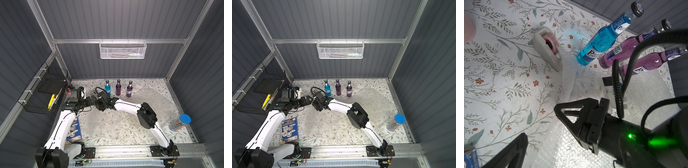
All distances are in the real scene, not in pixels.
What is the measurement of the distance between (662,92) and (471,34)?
0.84 meters

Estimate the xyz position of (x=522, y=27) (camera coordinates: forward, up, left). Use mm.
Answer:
(287, 164, 167)

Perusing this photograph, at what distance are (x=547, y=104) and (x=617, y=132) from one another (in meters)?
0.20

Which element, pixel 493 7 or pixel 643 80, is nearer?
pixel 493 7

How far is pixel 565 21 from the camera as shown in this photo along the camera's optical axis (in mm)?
364

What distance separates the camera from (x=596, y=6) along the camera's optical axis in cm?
45.1

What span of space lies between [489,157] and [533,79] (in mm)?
190

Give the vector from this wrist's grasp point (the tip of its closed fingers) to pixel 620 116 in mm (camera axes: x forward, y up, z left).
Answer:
(47, 6, -69)

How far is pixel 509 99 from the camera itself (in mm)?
237

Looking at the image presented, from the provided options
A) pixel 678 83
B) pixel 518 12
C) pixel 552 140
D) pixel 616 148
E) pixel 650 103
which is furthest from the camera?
pixel 678 83

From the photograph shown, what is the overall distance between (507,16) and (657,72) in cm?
76.0

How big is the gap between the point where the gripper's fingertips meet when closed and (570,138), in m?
0.22

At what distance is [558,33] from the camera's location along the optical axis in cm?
33.9

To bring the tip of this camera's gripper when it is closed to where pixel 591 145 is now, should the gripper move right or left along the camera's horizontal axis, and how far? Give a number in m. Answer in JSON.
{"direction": "right", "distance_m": 0.026}

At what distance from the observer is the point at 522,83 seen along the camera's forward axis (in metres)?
0.26

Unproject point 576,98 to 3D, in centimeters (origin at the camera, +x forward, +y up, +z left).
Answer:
(32.1, -4.7, -0.1)

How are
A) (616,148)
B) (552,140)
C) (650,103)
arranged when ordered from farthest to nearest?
(650,103)
(552,140)
(616,148)

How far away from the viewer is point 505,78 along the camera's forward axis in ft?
0.79

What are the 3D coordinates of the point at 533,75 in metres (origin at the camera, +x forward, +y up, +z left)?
(0.274, 0.023, 0.126)

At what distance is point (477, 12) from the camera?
0.24m

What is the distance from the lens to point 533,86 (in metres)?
0.27

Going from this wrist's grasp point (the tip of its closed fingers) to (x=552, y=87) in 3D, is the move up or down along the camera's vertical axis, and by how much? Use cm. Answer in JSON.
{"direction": "up", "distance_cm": 4.0}

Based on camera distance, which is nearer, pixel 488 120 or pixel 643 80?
pixel 488 120

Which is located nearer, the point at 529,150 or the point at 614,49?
the point at 529,150

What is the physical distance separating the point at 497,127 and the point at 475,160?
62mm

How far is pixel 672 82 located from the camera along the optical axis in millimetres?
684

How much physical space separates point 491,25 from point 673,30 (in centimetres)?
37.2
